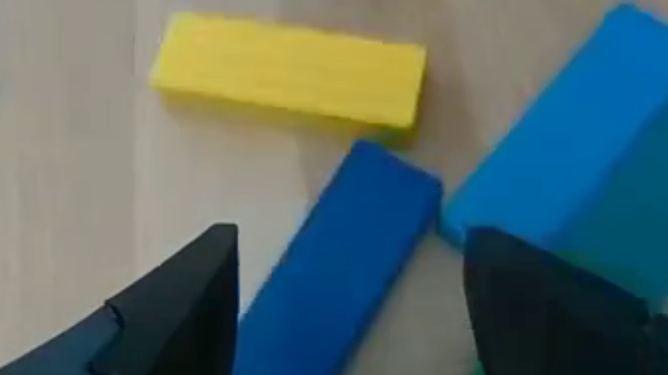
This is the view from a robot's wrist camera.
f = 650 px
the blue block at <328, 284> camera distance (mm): 148
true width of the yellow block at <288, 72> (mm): 27
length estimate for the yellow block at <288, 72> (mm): 72
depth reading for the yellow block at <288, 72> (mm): 170
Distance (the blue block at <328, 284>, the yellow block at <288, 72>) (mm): 56
